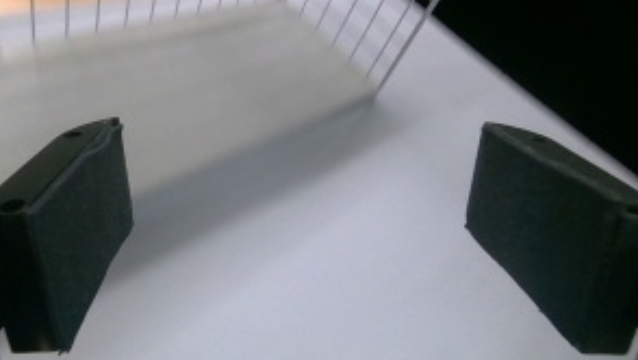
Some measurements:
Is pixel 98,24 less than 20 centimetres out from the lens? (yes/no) no
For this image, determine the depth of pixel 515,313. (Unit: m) Depth: 0.37 metres.
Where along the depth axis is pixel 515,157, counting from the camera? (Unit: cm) Maybe 10 centimetres.
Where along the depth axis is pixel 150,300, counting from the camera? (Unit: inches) Approximately 10 inches.
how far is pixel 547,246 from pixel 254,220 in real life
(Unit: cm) It comes to 25 centimetres.
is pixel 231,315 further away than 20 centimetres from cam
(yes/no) yes
